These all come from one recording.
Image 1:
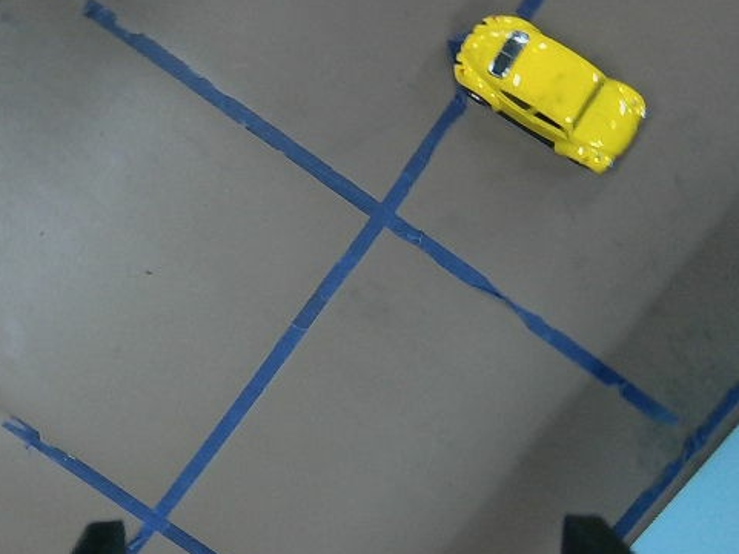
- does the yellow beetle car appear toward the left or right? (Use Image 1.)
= right
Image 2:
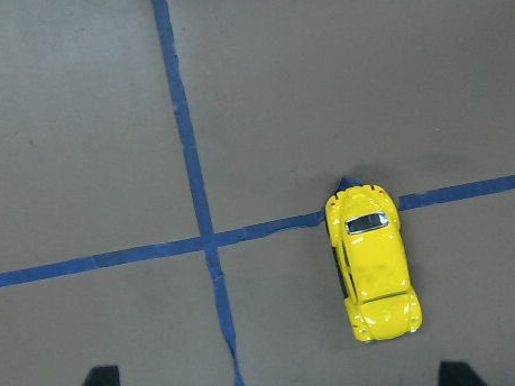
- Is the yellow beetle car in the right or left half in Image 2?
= right
